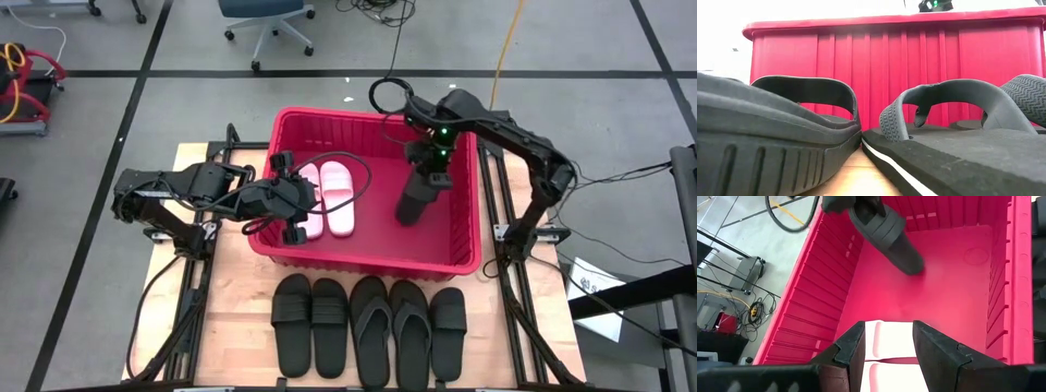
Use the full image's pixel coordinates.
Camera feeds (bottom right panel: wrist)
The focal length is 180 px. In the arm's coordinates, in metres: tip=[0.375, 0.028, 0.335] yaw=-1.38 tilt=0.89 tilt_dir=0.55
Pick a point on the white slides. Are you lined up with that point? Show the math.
White slides: pixel (885, 343)
Where the gripper would land if lowered straight down: (939, 367)
Gap right in the image ≈ -0.115 m
Gap up in the image ≈ 0.057 m
Image right, in the arm's axes = (cos(yaw), sin(yaw)) = (cos(-1.38), sin(-1.38)) = (0.190, -0.982)
Image up, in the arm's axes = (-sin(yaw), cos(yaw)) = (0.982, 0.190)
Move = gap right × image right + gap up × image up = -0.115 × (0.190, -0.982) + 0.057 × (0.982, 0.190) = (0.034, 0.124) m
New position = tip + move = (0.375, 0.028) + (0.034, 0.124) = (0.409, 0.152) m
Length of the move = √(0.034² + 0.124²) = 0.129 m
Lined up (within 0.02 m)? 0.129 ≥ 0.02, so no
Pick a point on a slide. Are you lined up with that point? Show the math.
Slide: pixel (888, 234)
Where the gripper would land if lowered straight down: (939, 367)
Gap right in the image ≈ -0.049 m
Gap up in the image ≈ 0.256 m
Image right, in the arm's axes = (cos(yaw), sin(yaw)) = (cos(-1.38), sin(-1.38)) = (0.190, -0.982)
Image up, in the arm's axes = (-sin(yaw), cos(yaw)) = (0.982, 0.190)
Move = gap right × image right + gap up × image up = -0.049 × (0.190, -0.982) + 0.256 × (0.982, 0.190) = (0.242, 0.097) m
New position = tip + move = (0.375, 0.028) + (0.242, 0.097) = (0.617, 0.125) m
Length of the move = √(0.242² + 0.097²) = 0.261 m
Lined up (within 0.02 m)? 0.261 ≥ 0.02, so no
